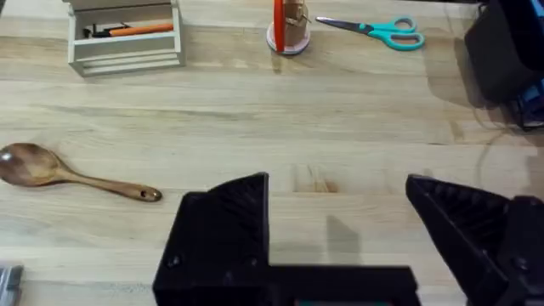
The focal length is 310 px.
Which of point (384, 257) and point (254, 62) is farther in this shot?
point (254, 62)

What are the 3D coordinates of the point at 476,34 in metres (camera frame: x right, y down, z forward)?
(0.356, -0.210, 0.532)

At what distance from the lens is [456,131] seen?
0.55 m

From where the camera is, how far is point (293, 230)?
479 millimetres

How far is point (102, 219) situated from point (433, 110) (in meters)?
0.59

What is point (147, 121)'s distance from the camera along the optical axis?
1.732 feet

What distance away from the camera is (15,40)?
0.57 meters

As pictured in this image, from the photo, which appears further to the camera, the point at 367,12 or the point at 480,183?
the point at 367,12

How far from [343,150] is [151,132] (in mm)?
326

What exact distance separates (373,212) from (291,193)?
134mm

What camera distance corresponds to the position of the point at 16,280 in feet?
1.41

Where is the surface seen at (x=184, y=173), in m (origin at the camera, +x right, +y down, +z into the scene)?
(-0.138, 0.029, 0.501)

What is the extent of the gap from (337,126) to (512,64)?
0.27 metres

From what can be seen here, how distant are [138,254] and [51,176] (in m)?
0.18

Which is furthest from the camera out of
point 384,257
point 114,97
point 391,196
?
point 114,97

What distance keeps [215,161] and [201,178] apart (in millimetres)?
36

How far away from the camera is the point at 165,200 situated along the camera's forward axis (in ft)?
1.60

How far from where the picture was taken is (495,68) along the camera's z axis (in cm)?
49.1

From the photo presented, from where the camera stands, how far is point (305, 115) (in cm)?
54.4

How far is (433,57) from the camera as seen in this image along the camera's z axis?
0.60 metres

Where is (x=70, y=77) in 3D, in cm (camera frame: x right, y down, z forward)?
(-35.3, -13.9, 55.0)

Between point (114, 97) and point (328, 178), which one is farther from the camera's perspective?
point (114, 97)

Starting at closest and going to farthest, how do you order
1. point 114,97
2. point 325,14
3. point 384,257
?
1. point 384,257
2. point 114,97
3. point 325,14
